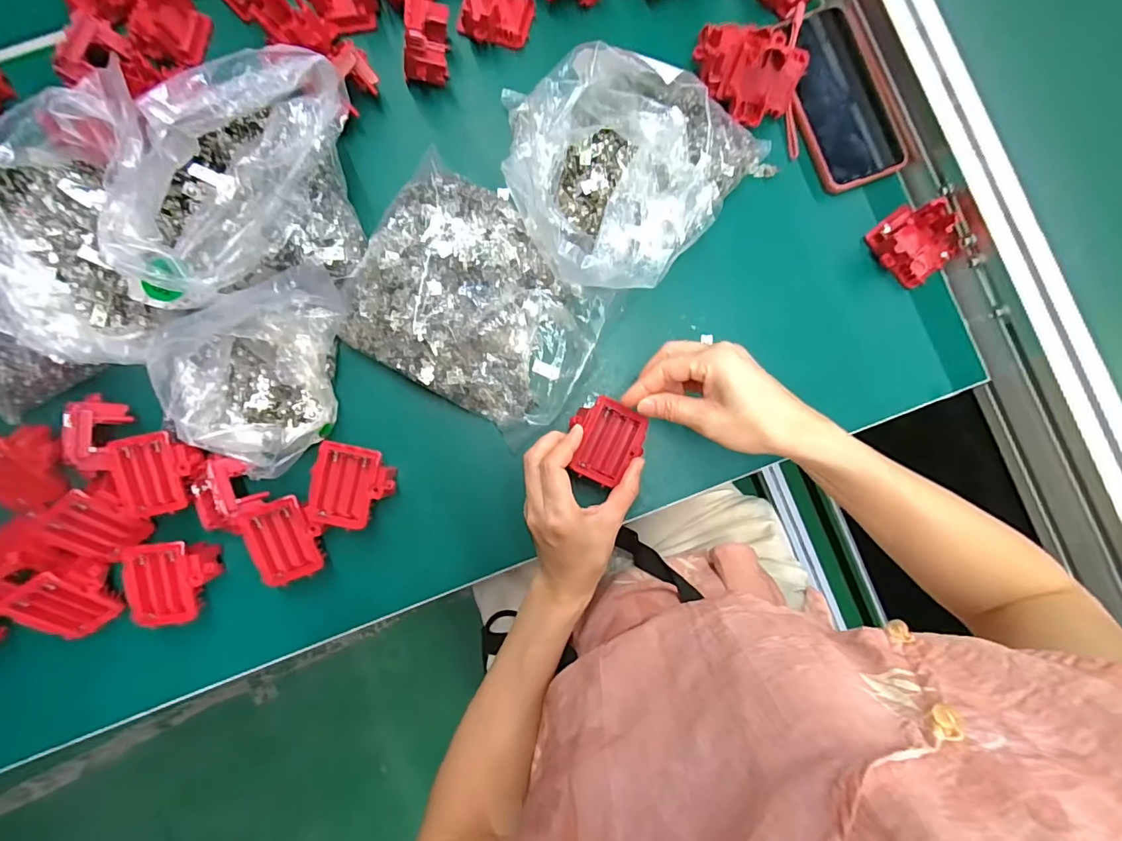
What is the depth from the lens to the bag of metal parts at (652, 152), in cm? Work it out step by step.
Opposite edges: (502, 92), (677, 259)
True size across the view ≈ 20.3 cm
Apparent size = sqrt((677 - 502)^2 + (259 - 92)^2) = 242 px
Focal length ≈ 480 px
Depth = focal length * true size / apparent size = 480 * 20.3 / 242 = 40.3 cm
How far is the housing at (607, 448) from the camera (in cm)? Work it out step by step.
Opposite edges: (620, 402), (582, 477)
True size across the view ≈ 6.9 cm
Apparent size = sqrt((620 - 582)^2 + (477 - 402)^2) = 84 px
Depth = focal length * true size / apparent size = 480 * 6.9 / 84 = 39.4 cm
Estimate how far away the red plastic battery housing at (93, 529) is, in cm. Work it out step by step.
Opposite edges: (43, 510), (141, 543)
True size across the view ≈ 8.5 cm
Apparent size = sqrt((141 - 43)^2 + (543 - 510)^2) = 103 px
Depth = focal length * true size / apparent size = 480 * 8.5 / 103 = 39.6 cm
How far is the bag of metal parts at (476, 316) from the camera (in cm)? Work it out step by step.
Opposite edges: (370, 237), (587, 368)
True size across the view ≈ 21.8 cm
Apparent size = sqrt((587 - 370)^2 + (368 - 237)^2) = 253 px
Depth = focal length * true size / apparent size = 480 * 21.8 / 253 = 41.4 cm
